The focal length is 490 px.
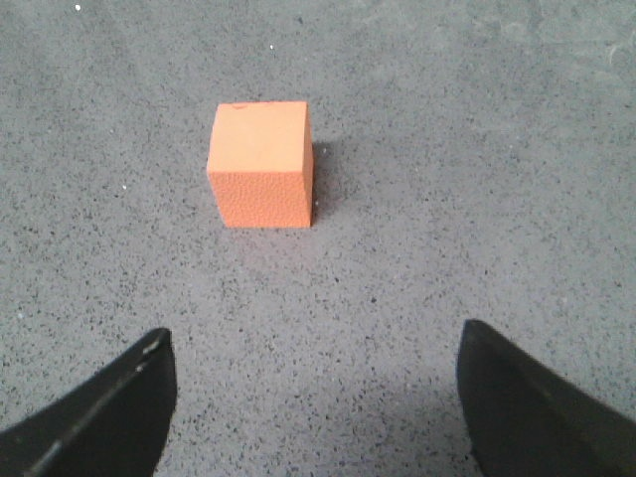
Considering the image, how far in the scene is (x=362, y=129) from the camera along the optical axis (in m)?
0.390

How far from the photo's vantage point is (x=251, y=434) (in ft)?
0.866

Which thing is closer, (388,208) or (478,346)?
(478,346)

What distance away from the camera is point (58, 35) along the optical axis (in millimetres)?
492

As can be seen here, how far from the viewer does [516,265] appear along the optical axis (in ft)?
1.022

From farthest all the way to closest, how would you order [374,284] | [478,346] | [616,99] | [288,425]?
[616,99] > [374,284] > [288,425] > [478,346]

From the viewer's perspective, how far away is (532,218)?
0.331 m

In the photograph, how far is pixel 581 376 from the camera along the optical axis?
27.0 cm

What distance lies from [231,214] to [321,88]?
15.7 centimetres

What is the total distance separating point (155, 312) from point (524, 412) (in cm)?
26.3

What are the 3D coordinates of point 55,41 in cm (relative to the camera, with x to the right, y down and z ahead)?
(-25.6, -18.3, 48.6)

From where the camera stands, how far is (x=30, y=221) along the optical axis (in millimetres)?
358

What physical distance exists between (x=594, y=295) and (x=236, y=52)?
35.6 centimetres

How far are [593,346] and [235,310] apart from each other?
0.688 ft

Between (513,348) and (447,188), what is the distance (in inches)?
10.33

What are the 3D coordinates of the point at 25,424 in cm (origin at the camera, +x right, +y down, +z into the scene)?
(-4.5, 3.0, 7.6)

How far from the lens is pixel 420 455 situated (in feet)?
0.830

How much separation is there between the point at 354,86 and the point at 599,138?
194mm

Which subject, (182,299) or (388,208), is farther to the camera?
(388,208)

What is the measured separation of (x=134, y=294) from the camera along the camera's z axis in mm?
317

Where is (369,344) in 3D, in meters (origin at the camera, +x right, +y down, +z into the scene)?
(0.032, 0.069, 0.288)

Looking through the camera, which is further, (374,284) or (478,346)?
(374,284)

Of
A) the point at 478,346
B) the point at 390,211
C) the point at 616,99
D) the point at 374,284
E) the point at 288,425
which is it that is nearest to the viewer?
the point at 478,346
